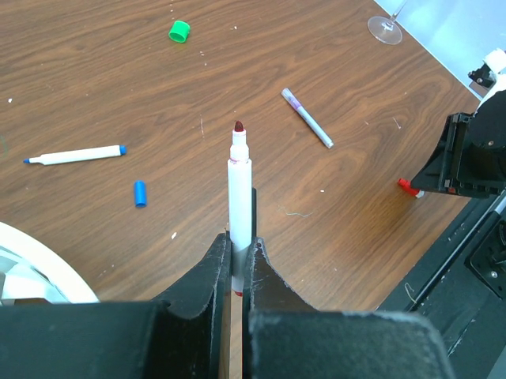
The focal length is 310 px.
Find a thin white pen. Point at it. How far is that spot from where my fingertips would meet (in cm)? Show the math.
Where the fingertips would meet: at (240, 242), depth ≈ 14.8 cm
Thin white pen: at (287, 94), depth ≈ 48.9 cm
Forward = object depth - fingertip depth = 48.9 - 14.8 = 34.1 cm
Right of the fingertips ≈ 5.5 cm
Down from the fingertips ≈ -18.0 cm
Total distance = √(forward² + right² + down²) = √(34.1² + 5.5² + (-18.0)²) = 38.9 cm
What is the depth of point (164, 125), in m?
0.42
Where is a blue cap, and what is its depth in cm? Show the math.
Pixel: (139, 185)
Opposite edges: (140, 181), (140, 207)
Size in pixels = 207 - 181 = 26 px
Actual size ≈ 3.2 cm
Depth = focal length × actual size / size in pixels = 310 × 3.2 / 26 = 38.2 cm
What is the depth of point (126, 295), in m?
0.33
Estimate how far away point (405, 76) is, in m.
0.59
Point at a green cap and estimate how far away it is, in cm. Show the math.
Pixel: (179, 31)
Opposite edges: (174, 41), (184, 22)
Size in pixels = √((184 - 174)² + (41 - 22)²) = 21 px
Actual size ≈ 3.4 cm
Depth = focal length × actual size / size in pixels = 310 × 3.4 / 21 = 50.2 cm
